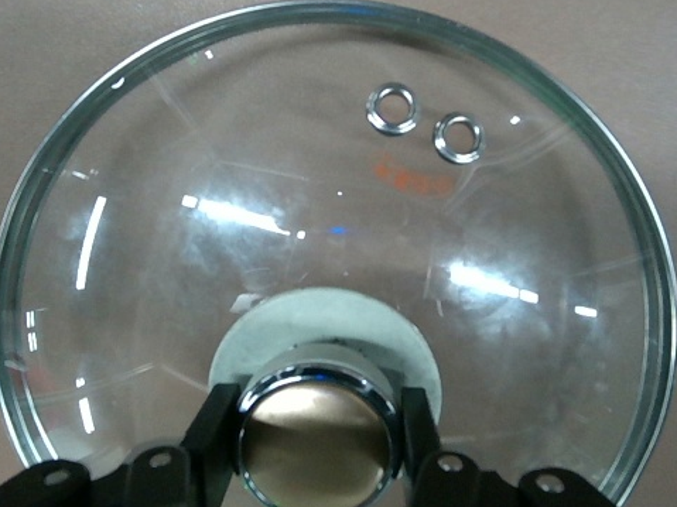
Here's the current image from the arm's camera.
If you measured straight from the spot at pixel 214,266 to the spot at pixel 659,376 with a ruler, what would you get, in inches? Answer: 6.9 inches
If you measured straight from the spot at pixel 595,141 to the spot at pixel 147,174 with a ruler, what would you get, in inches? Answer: 6.5 inches
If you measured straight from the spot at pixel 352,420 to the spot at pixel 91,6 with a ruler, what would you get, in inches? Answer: 6.9 inches
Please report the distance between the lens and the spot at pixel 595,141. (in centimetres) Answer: 18.6 centimetres
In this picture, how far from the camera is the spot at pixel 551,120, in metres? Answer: 0.192 metres
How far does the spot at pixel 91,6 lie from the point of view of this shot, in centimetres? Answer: 20.0 centimetres
